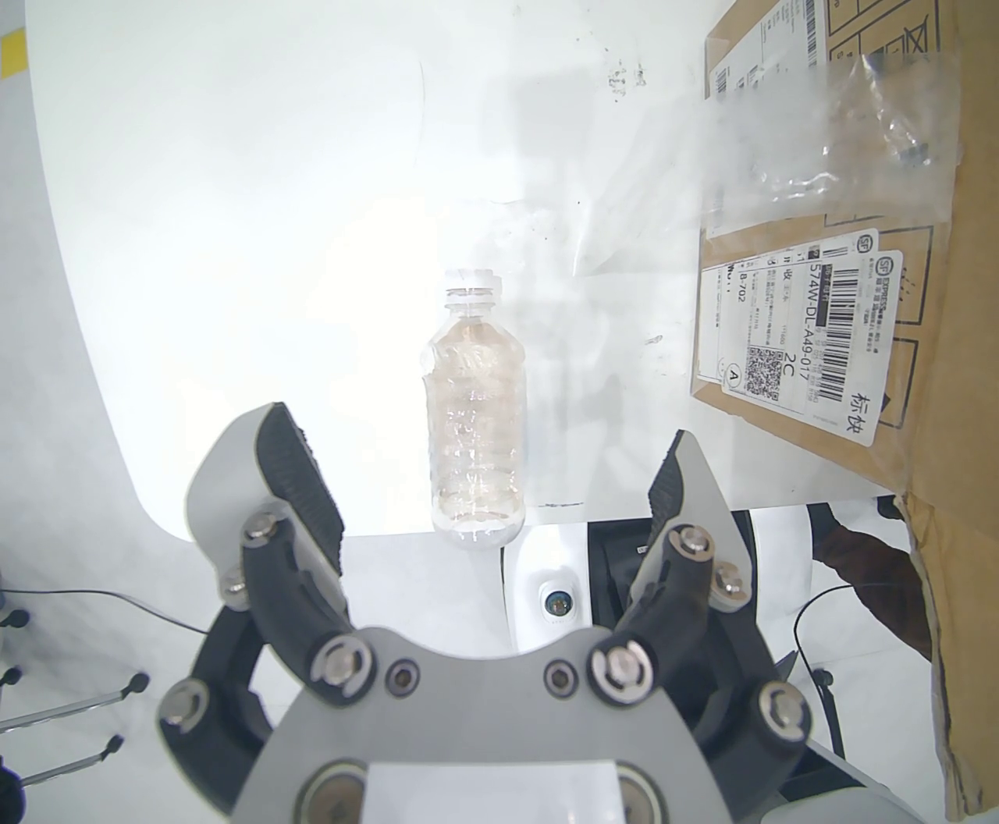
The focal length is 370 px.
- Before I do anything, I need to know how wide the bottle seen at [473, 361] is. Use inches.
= 2.6
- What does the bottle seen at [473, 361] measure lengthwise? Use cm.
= 18.1
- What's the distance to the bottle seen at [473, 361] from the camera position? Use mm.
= 237
